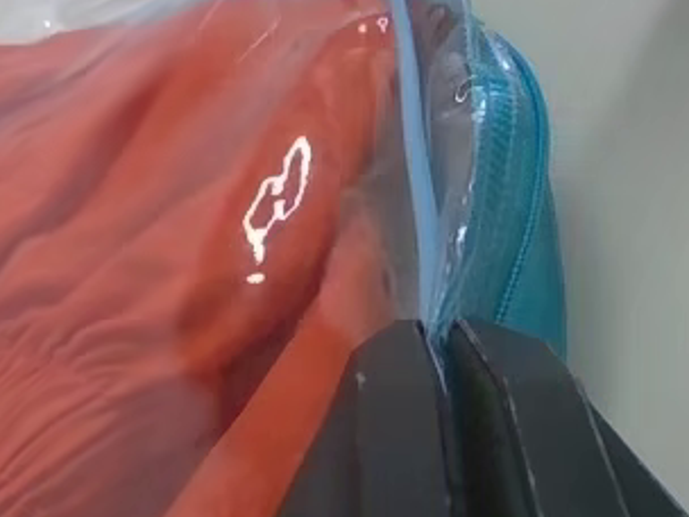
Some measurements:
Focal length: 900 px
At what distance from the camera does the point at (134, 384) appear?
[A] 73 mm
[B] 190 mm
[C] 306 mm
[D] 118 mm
D

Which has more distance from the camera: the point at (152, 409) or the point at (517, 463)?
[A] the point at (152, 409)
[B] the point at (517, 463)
A

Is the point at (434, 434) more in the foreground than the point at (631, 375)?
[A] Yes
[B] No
A

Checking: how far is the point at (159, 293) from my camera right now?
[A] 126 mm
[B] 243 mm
A

